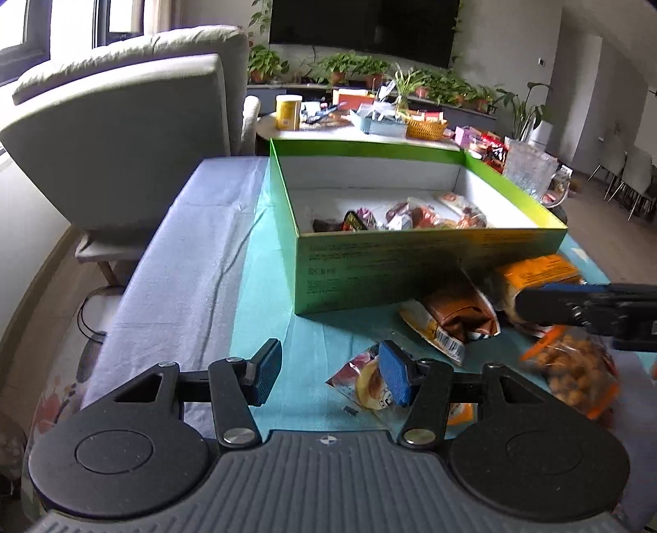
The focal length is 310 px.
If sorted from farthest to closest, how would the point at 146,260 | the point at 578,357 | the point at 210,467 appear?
the point at 146,260 → the point at 578,357 → the point at 210,467

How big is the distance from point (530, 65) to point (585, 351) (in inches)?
143.76

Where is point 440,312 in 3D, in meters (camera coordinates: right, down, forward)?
(0.079, 0.026, 0.204)

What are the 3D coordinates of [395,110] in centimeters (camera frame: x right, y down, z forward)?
(27.3, -66.0, 108.1)

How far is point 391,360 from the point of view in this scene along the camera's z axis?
0.385ft

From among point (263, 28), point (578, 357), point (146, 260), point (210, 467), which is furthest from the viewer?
point (263, 28)

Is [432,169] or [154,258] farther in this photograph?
[432,169]

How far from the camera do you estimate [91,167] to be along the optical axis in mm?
520

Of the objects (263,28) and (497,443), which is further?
(263,28)

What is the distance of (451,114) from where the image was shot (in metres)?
2.357

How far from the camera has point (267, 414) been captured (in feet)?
0.541

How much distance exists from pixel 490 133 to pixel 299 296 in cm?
306.7

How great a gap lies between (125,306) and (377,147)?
33.6cm

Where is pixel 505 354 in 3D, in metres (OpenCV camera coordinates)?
(0.142, 0.064, 0.210)

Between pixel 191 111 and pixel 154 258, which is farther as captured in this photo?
pixel 191 111

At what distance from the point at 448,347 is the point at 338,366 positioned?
0.076m

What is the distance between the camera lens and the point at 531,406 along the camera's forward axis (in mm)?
61

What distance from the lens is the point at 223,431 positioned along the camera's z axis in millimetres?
61

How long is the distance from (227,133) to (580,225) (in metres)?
2.582

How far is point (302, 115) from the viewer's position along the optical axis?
1021mm

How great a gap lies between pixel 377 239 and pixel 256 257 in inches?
4.91

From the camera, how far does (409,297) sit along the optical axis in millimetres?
246

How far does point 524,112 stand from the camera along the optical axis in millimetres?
2370
